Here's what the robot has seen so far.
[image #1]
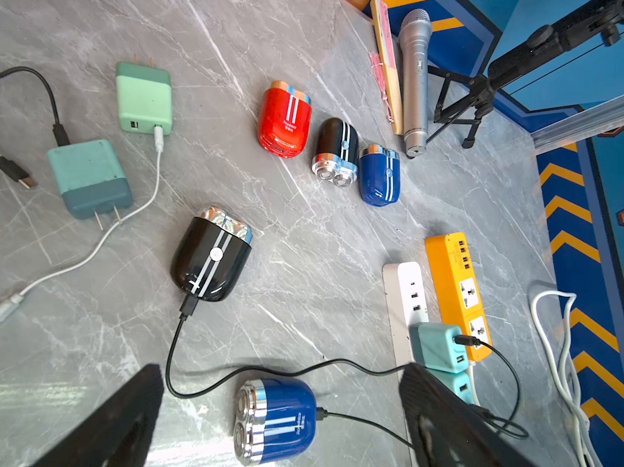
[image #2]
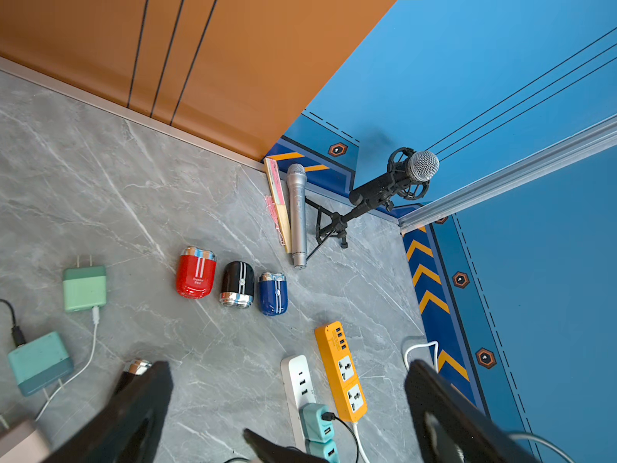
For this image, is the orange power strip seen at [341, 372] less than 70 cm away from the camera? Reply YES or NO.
YES.
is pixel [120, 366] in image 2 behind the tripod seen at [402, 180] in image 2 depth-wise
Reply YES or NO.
NO.
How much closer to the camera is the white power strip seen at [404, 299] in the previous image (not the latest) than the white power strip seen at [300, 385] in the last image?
10.9 cm.
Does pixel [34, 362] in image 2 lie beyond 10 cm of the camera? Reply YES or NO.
YES.
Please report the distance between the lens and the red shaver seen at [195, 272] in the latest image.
About 37.4 cm.
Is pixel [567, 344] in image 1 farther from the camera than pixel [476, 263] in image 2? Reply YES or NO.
NO.
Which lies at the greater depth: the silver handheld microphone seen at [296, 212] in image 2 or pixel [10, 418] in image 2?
The silver handheld microphone seen at [296, 212] in image 2.
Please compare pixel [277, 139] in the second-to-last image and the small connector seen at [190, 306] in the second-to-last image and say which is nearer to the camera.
The small connector seen at [190, 306] in the second-to-last image.
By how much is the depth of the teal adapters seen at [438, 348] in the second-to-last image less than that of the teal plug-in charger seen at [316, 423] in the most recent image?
9.8 cm.
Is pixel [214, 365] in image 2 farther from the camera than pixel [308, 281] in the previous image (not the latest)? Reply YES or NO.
YES.
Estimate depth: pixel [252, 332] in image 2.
About 43.7 cm.
